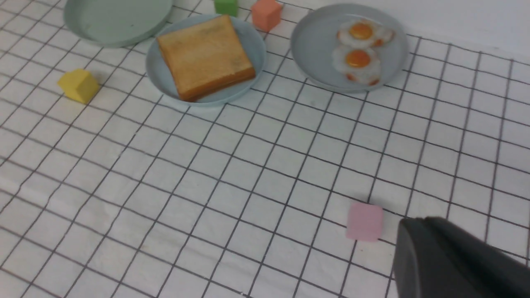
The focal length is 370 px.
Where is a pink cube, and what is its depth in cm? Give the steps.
Location: (364, 221)
Endpoints: (347, 219), (382, 224)
Apparent size = sqrt((382 - 347)^2 + (224 - 219)^2) = 35 px
Physical size ≈ 4.0 cm
Distance = focal length * physical size / apparent size = 370 * 4.0 / 35 = 42.3 cm
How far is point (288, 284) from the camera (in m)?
0.433
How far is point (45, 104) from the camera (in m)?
0.579
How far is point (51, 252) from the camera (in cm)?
46.3
